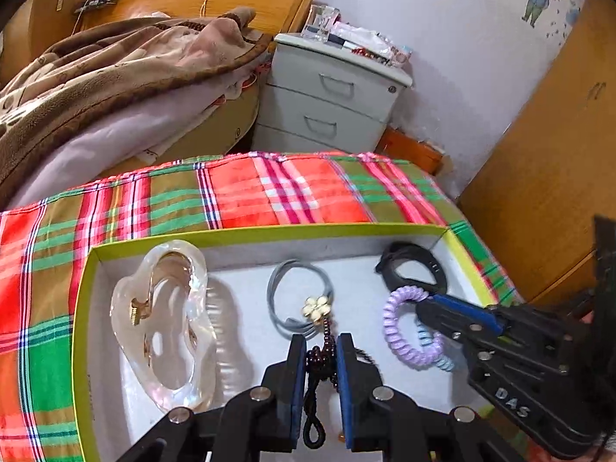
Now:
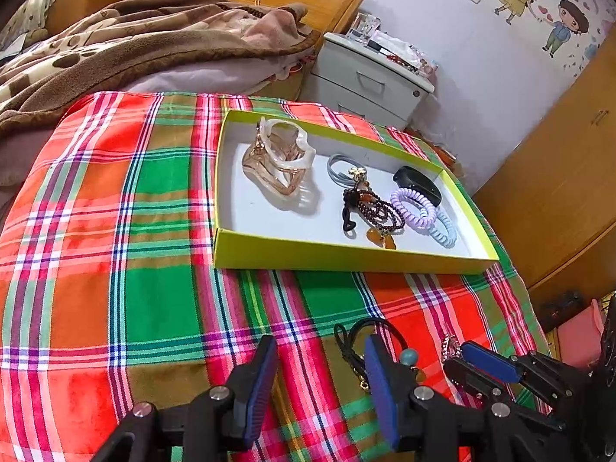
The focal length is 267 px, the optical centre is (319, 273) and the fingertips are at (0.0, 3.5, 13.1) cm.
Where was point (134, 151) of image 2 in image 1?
[19, 331]
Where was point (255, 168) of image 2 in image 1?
[138, 361]
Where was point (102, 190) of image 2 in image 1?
[8, 404]
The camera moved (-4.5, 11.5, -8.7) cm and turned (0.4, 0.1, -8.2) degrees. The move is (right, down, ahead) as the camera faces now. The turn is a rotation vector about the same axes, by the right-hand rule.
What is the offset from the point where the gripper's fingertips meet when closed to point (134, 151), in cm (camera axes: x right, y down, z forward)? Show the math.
In image 1: (19, 331)
Lens distortion: too large to triangulate
Depth by eye: about 16.9 cm
Right of the camera: about -15.8 cm
Down from the camera: about -10.3 cm
Offset = (right, down, depth) - fingertips = (-15.8, -10.3, 16.9) - (0.0, 3.5, 13.1) = (-15.8, -13.8, 3.8) cm
Between the fingers? no
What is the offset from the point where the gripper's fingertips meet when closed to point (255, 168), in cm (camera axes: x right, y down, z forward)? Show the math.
In image 1: (138, 361)
Lens distortion: too large to triangulate
Depth by eye: about 18.7 cm
Right of the camera: about -4.9 cm
Down from the camera: about -7.9 cm
Offset = (right, down, depth) - fingertips = (-4.9, -7.9, 18.7) - (0.0, 3.5, 13.1) = (-4.9, -11.4, 5.6) cm
Between the fingers? no
